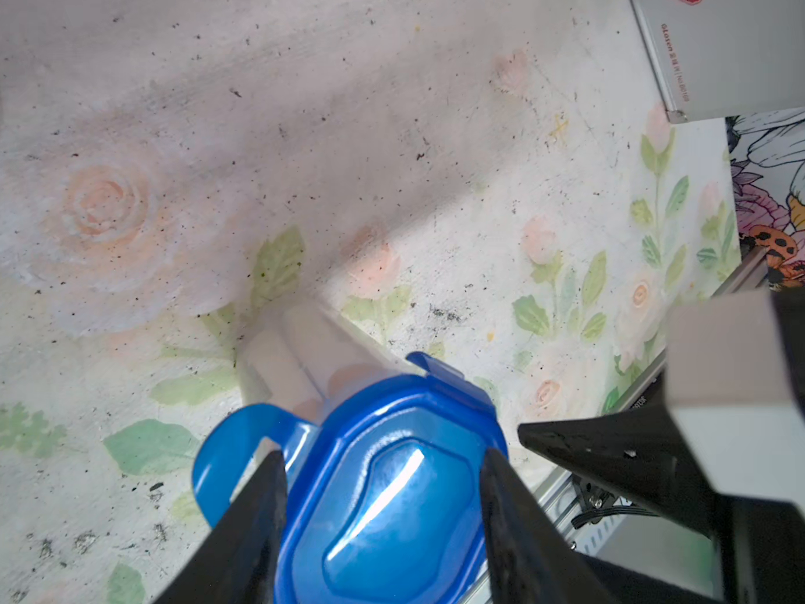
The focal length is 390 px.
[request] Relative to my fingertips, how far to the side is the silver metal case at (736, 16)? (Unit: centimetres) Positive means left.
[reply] -27.3
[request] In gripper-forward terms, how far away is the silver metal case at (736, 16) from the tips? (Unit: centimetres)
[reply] 28.9
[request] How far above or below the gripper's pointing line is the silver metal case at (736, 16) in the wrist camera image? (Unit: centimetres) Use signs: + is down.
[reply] -10.4
